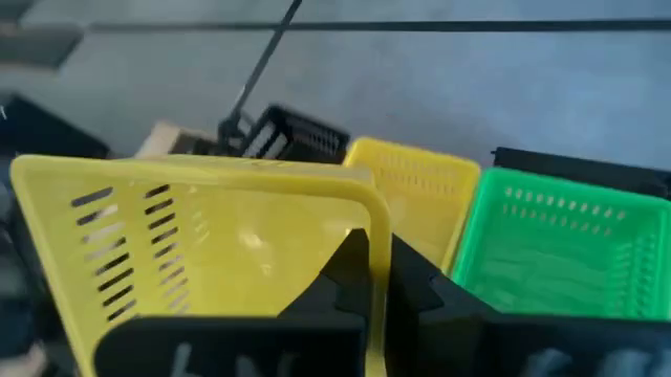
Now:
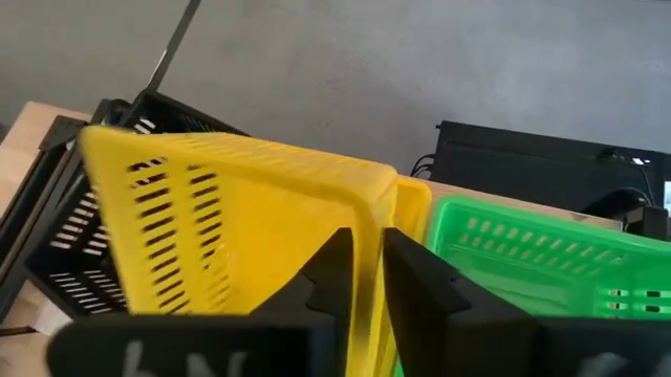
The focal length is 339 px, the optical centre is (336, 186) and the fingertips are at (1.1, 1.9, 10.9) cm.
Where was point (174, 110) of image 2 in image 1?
[294, 119]
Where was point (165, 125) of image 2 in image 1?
[285, 132]
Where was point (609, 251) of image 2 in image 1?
[628, 211]
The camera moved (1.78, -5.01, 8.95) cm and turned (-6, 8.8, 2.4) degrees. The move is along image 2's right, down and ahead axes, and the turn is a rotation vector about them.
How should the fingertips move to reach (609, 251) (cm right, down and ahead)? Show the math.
Match in image 1: (628, 211)
Lens distortion: small
Without the rotation = (628, 211) rotated by (6, -8.8, -2.4) degrees = (547, 165)
Parallax in y = 165 − 251 = -86 px
Pixels from centre = 165 − 186 = -21 px
Depth = (focal length × move down − pixels from centre × move ahead) ÷ parallax = (339 × (-5.01) − (-21) × 8.95) ÷ (-86) = (-1698.39 − (-187.95)) ÷ (-86) = -1510.44 ÷ (-86) = 17.6 cm
Right of the camera ≈ 14.4 cm
Down from the camera ≈ 3.5 cm
From the fingertips = (right, down, depth) − fingertips = (14.4, 3.5, 17.6) − (1.1, 1.9, 10.9) = (13.3, 1.6, 6.7) cm
Would closing now pinch that exact spot? no
